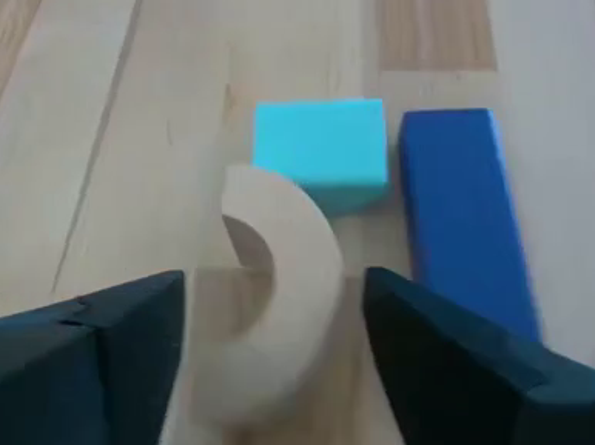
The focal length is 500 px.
up/down move to align with the teal cube @ (318,153) (tool frame): Up 0.9 inches.
the teal cube @ (318,153) left/right of gripper: Right.
measured fingertip distance to the pale wooden arch block @ (282,285): 0.1 inches.
the teal cube @ (318,153) depth estimate: 5.3 inches.
